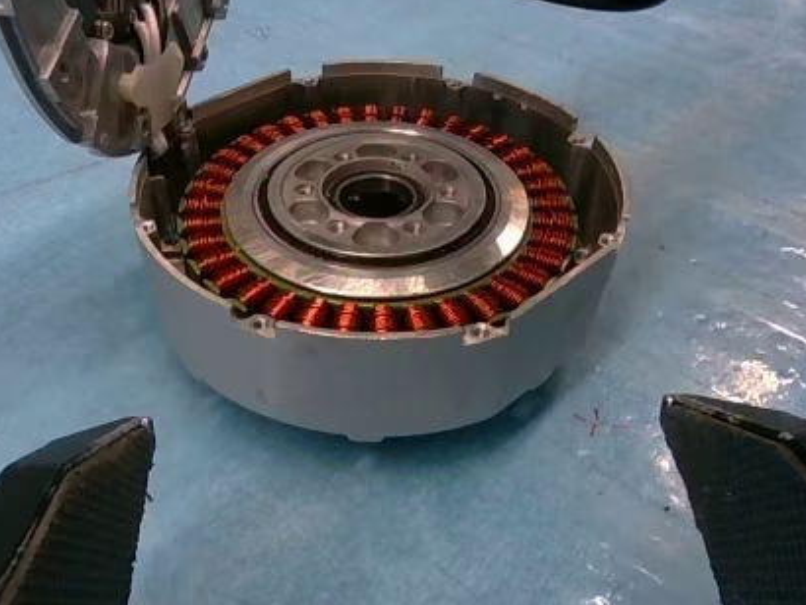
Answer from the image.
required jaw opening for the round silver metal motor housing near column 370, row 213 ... 8.4 cm
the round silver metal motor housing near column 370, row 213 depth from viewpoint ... 15.3 cm
